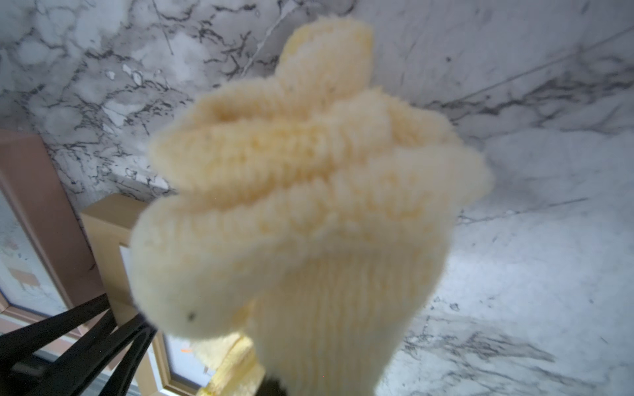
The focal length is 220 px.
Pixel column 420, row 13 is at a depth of 7.0 centimetres.
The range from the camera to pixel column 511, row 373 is 12.3 centimetres.
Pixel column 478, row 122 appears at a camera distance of 7.8 centimetres.
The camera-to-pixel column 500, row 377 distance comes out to 12.6 centimetres.
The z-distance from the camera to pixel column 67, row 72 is 10.8 centimetres.
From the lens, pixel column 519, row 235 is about 9.1 centimetres away.
